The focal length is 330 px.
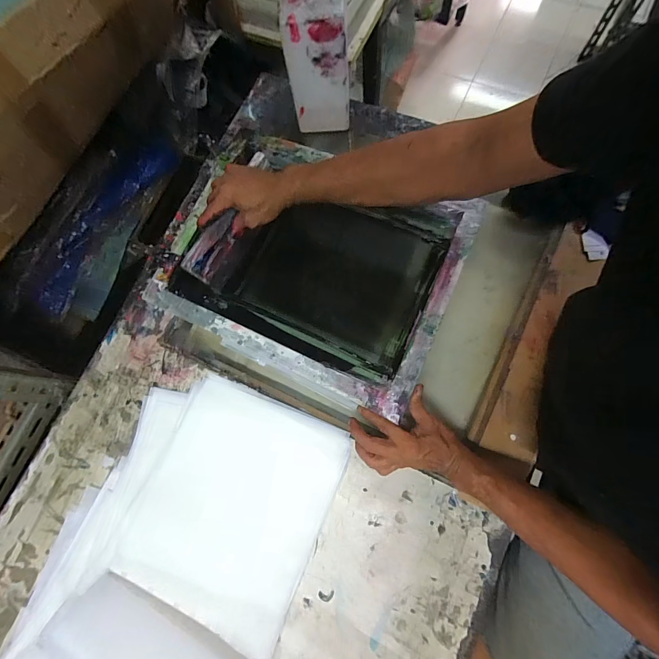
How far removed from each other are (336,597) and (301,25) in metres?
0.79

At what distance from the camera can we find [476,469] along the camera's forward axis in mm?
421

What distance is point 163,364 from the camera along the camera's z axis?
0.56 m

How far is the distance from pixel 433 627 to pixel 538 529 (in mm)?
219

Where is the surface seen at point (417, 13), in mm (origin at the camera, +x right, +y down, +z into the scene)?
(342, -1231, 1294)

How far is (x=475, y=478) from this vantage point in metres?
0.42

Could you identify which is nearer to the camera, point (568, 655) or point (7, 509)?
point (568, 655)

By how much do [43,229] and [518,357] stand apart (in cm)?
94.2

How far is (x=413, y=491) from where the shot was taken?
48.8cm

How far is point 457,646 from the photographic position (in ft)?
1.44

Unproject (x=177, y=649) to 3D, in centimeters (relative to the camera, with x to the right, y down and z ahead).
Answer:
(-19.4, 40.9, 42.5)

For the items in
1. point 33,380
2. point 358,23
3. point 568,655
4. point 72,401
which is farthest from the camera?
point 358,23

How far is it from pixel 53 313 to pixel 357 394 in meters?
0.70

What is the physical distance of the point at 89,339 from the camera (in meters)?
0.77

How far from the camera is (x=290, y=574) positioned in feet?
1.54

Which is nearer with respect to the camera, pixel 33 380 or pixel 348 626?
pixel 348 626

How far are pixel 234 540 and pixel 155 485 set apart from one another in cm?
14.6

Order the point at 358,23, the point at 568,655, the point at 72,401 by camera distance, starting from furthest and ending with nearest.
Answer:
the point at 358,23, the point at 72,401, the point at 568,655

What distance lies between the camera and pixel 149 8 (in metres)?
0.48

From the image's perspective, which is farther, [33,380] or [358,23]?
[358,23]

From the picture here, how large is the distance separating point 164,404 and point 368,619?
433mm

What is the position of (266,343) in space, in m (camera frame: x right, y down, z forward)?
(-0.094, 0.021, 0.496)

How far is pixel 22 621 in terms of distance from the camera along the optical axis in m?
0.48
